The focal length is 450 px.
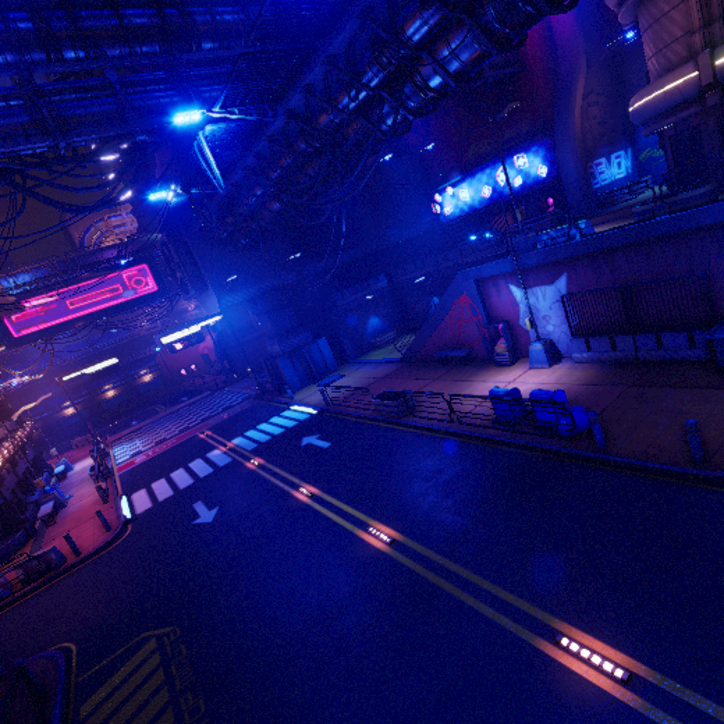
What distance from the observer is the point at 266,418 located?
1155 inches

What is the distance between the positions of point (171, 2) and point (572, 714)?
25104 millimetres

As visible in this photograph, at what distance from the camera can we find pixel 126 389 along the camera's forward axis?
65.8m

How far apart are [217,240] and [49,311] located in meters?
22.7

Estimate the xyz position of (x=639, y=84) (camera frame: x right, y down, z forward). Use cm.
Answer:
(1807, -1795, 2815)

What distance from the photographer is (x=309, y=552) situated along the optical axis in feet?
41.6

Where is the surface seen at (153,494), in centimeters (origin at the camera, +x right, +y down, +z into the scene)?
(-1050, 684, 2336)

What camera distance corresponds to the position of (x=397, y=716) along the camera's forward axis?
7095mm

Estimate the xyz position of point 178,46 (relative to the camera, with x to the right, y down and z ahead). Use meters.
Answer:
(-7.09, -12.32, 18.45)

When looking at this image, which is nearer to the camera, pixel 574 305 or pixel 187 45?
pixel 574 305

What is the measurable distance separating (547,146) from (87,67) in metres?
24.6

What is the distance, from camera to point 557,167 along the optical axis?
92.3 feet

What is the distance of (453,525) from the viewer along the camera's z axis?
11145 millimetres

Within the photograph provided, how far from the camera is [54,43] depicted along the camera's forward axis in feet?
53.3

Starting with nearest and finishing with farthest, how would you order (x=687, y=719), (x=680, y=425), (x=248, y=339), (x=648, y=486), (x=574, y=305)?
(x=687, y=719)
(x=648, y=486)
(x=680, y=425)
(x=574, y=305)
(x=248, y=339)

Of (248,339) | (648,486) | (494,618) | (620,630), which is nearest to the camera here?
(620,630)

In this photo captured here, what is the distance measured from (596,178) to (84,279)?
43223 mm

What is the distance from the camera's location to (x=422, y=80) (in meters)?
12.8

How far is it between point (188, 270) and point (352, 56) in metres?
19.8

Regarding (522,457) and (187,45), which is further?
(187,45)

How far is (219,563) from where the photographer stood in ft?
46.4

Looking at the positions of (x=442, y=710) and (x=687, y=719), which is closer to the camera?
(x=687, y=719)

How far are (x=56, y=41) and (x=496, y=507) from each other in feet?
68.0
